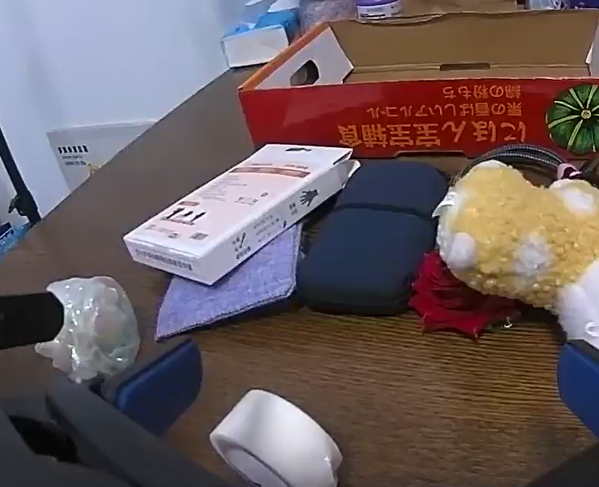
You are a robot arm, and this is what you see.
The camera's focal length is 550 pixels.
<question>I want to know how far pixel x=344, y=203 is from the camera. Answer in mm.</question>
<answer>351</answer>
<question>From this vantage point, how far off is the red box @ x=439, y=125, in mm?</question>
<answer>409</answer>
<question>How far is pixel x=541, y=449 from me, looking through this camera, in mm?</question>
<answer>208</answer>
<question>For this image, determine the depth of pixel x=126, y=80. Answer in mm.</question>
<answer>1138</answer>
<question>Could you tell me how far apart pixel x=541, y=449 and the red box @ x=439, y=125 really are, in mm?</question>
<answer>272</answer>
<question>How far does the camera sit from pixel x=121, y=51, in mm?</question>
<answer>1091</answer>
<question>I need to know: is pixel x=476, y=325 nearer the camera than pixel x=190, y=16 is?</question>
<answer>yes</answer>
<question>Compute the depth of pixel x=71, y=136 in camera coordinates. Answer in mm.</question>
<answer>1316</answer>
